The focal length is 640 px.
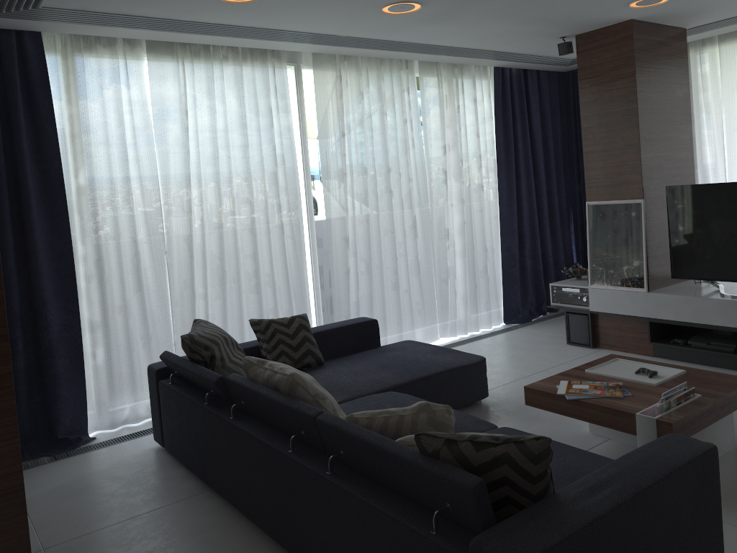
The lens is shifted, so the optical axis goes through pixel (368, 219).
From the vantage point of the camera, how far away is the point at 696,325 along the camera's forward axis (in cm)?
450

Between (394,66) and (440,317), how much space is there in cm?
229

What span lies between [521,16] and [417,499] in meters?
3.47

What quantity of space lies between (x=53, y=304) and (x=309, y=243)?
6.40 feet

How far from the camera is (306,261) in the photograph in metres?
5.05

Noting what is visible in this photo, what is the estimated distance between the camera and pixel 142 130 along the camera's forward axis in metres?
4.31

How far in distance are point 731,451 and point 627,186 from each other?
2241 millimetres

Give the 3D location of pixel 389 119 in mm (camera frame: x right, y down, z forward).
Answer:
(179, -869, 5538)

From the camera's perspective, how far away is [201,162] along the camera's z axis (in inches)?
180

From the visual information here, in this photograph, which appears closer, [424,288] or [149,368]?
[149,368]

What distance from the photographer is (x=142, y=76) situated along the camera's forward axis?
4309mm

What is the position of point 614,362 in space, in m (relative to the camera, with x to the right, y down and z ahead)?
(1.40, 0.81, 3.61)

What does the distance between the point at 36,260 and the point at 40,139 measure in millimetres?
737

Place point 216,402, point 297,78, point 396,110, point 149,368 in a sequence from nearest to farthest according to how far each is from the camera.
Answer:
point 216,402 < point 149,368 < point 297,78 < point 396,110

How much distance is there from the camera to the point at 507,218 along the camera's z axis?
636 cm

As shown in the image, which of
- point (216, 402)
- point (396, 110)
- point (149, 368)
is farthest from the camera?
point (396, 110)

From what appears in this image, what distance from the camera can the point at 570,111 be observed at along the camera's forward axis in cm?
688

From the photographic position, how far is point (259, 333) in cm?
405

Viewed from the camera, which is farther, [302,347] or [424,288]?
[424,288]

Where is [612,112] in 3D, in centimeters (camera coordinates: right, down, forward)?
(189, -83, 493)

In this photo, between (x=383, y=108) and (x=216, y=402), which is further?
(x=383, y=108)

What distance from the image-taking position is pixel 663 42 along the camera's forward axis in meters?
4.99

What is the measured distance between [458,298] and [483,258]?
47 cm
